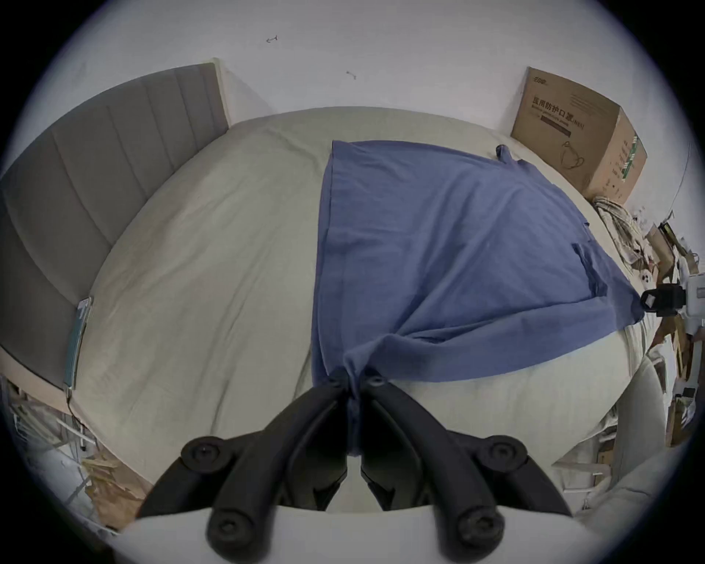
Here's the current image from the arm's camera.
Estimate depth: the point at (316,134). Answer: About 17.4 inches
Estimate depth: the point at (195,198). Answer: About 11.3 inches
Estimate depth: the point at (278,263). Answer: About 7.8 inches
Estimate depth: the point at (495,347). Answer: About 5.7 inches
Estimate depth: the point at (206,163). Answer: About 15.5 inches
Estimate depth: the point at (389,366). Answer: About 5.3 inches
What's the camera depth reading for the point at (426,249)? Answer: About 8.2 inches
